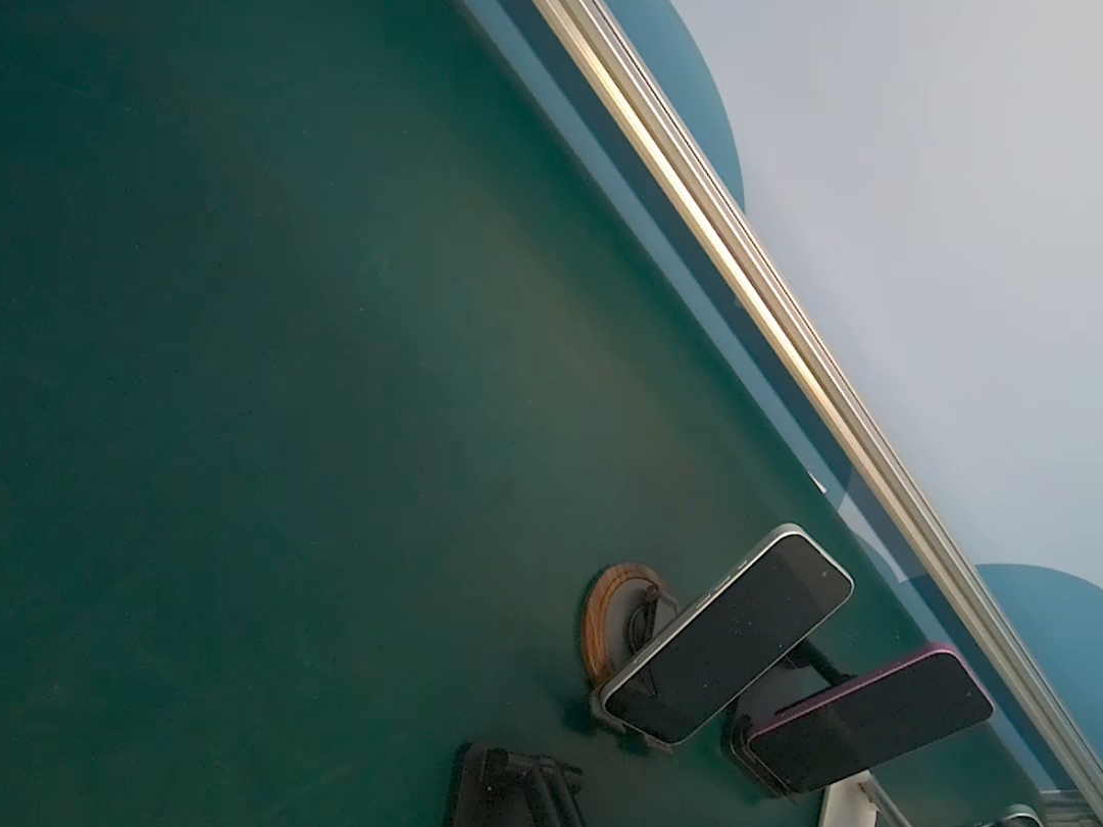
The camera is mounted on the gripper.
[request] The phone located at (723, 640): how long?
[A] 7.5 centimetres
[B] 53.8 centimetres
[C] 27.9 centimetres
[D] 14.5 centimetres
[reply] D
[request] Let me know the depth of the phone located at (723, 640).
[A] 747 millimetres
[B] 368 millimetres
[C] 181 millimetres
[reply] B
